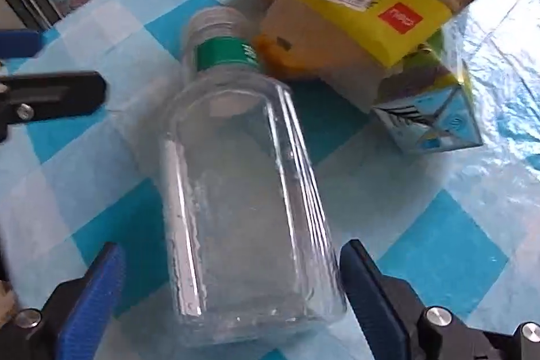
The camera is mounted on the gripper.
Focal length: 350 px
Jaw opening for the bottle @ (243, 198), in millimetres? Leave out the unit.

53

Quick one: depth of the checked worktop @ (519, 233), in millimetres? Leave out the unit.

135

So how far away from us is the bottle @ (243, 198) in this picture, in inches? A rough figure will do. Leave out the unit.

5

